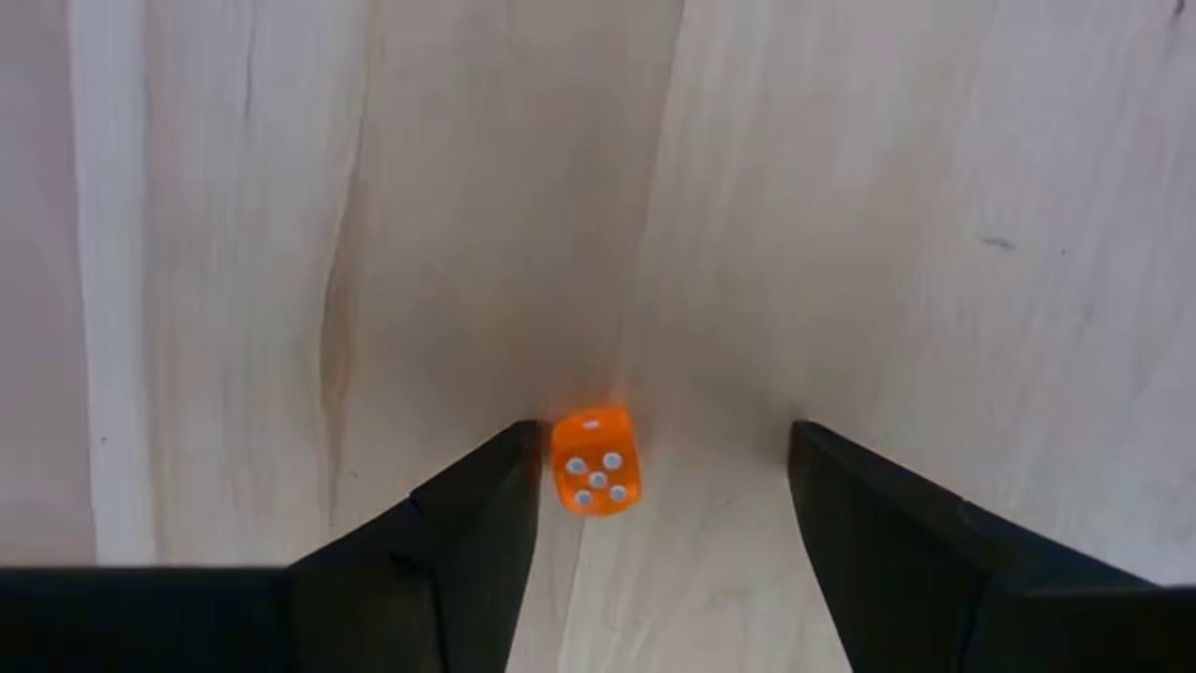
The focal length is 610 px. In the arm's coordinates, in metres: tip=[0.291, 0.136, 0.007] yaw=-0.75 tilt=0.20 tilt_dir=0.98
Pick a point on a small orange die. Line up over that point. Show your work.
Small orange die: pixel (597, 460)
Where the gripper would land: (659, 449)
Gap right in the picture ≈ -0.011 m
Gap up in the picture ≈ 0.000 m
Picture right, in the arm's axes = (cos(yaw), sin(yaw)) = (cos(-0.75), sin(-0.75)) = (0.732, -0.682)
Picture up, in the arm's axes = (-sin(yaw), cos(yaw)) = (0.682, 0.732)
Move = gap right × picture right + gap up × picture up = -0.011 × (0.732, -0.682) + 0.000 × (0.682, 0.732) = (-0.008, 0.008) m
New position = tip + move = (0.291, 0.136) + (-0.008, 0.008) = (0.283, 0.144) m
Distance to move = √((-0.008)² + 0.008²) = 0.011 m
Already lined up (within 0.02 m)? 0.011 < 0.02, so yes
